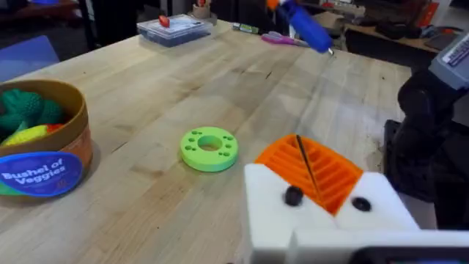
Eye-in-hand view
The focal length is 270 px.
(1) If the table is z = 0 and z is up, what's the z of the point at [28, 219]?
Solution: 0.0 centimetres.
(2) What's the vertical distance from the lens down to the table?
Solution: 28.3 centimetres.
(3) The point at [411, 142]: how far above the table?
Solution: 5.1 centimetres.
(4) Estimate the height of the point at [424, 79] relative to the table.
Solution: 14.6 centimetres.
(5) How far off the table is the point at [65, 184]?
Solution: 2.1 centimetres.
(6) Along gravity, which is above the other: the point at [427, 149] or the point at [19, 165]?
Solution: The point at [19, 165].
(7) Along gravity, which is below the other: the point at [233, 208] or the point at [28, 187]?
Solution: The point at [233, 208].
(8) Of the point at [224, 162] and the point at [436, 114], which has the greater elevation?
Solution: The point at [436, 114].
